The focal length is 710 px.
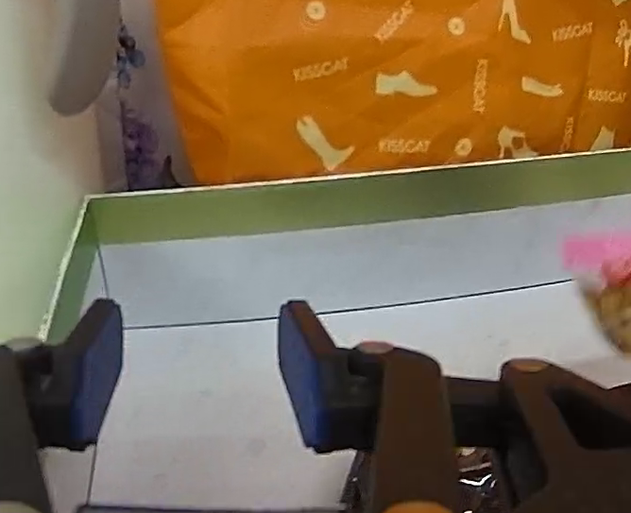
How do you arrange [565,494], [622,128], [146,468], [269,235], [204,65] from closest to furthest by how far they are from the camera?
1. [565,494]
2. [146,468]
3. [204,65]
4. [269,235]
5. [622,128]

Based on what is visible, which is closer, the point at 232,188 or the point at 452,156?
the point at 232,188

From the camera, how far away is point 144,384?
280mm

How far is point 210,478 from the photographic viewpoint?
0.24m

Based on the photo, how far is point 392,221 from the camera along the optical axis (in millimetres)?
298

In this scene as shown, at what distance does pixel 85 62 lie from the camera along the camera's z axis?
0.720ft

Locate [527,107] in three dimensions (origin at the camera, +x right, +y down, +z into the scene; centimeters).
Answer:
(10.0, -6.6, 31.2)

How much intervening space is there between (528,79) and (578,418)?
0.25m

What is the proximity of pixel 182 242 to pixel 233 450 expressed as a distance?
0.294 feet

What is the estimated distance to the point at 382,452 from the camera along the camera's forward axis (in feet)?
0.26

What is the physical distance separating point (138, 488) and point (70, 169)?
12.8 cm

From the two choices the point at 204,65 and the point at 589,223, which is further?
the point at 589,223

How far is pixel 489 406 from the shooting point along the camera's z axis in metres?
0.10

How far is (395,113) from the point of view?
297mm

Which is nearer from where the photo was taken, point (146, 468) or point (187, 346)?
point (146, 468)

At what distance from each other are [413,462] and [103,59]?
0.627 ft

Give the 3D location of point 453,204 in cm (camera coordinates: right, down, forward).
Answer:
(6.0, -2.1, 29.9)

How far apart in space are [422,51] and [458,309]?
0.12 m

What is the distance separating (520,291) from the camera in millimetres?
327

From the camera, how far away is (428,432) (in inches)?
3.30

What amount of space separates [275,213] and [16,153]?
106mm

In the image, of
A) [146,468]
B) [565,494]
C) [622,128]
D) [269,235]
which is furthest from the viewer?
[622,128]

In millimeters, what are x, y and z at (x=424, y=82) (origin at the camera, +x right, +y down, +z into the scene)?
(48, -74, 296)
